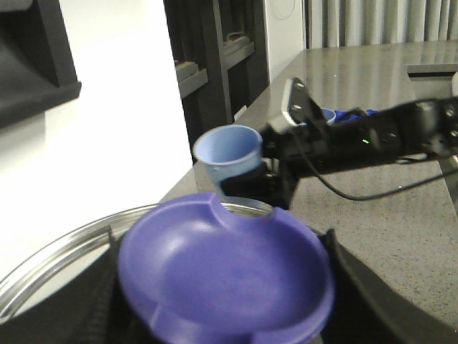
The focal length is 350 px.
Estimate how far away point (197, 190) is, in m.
0.826
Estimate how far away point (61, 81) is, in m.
0.452
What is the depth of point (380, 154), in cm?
38.0
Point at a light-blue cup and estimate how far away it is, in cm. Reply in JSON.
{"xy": [227, 150], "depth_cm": 48.0}
